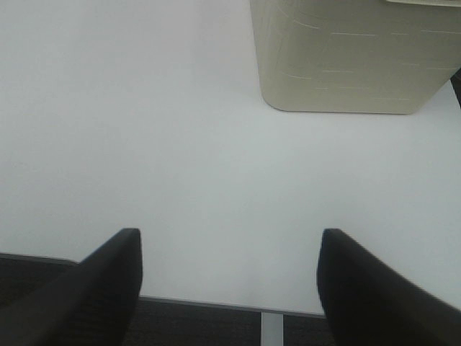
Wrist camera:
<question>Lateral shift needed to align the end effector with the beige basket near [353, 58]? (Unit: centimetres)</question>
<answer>12.1 centimetres to the right</answer>
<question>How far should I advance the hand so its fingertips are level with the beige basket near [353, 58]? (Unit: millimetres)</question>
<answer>251 millimetres</answer>
